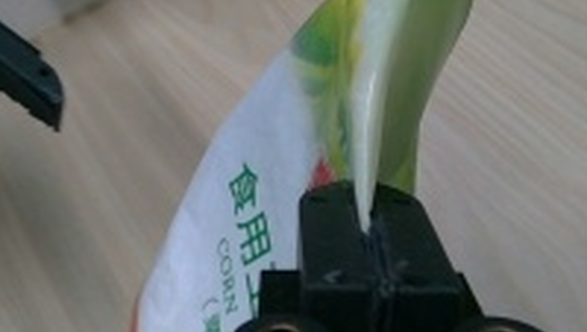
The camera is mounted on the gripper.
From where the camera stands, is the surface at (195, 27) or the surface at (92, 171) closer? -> the surface at (92, 171)
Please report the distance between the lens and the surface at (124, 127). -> 12.3 inches
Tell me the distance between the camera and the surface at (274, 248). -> 5.0 inches
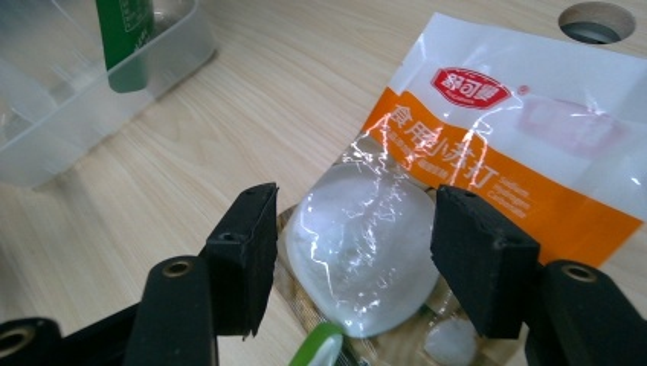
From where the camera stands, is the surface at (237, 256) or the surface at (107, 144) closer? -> the surface at (237, 256)
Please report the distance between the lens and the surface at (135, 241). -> 9.6 inches
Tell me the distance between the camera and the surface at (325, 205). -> 7.0 inches
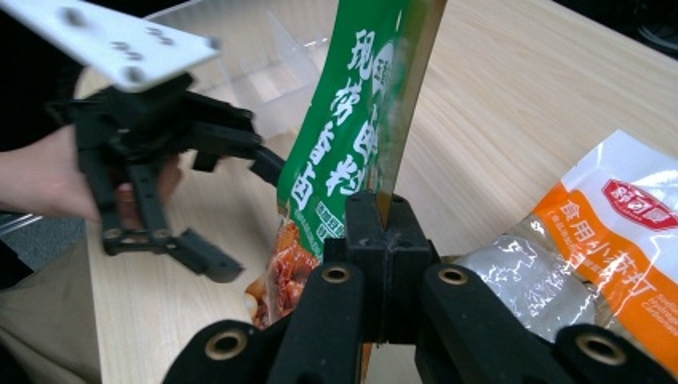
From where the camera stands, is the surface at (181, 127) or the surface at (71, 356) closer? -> the surface at (181, 127)
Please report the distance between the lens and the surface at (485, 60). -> 15.6 inches
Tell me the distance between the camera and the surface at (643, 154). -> 9.4 inches
